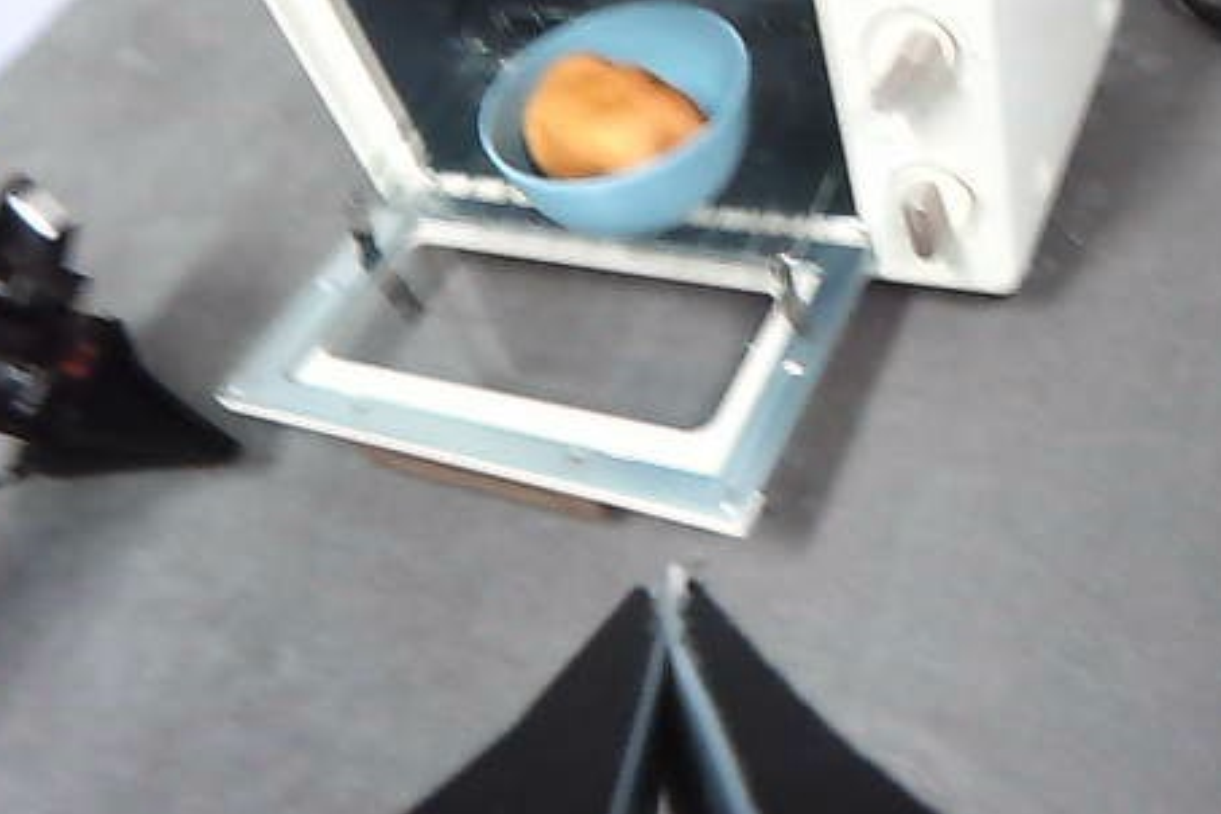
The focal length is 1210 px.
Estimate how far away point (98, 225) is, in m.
0.814
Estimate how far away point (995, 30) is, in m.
0.441
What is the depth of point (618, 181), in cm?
48.9
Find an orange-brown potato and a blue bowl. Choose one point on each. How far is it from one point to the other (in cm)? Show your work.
Orange-brown potato: at (597, 114), depth ≈ 51.2 cm
Blue bowl: at (675, 39), depth ≈ 53.7 cm
Gap in the image plane ≈ 5.1 cm
Depth gap = 53.7 - 51.2 = 2.5 cm
Distance = √(gap in the image plane² + depth gap²) = √(5.1² + 2.5²) = 5.7 cm
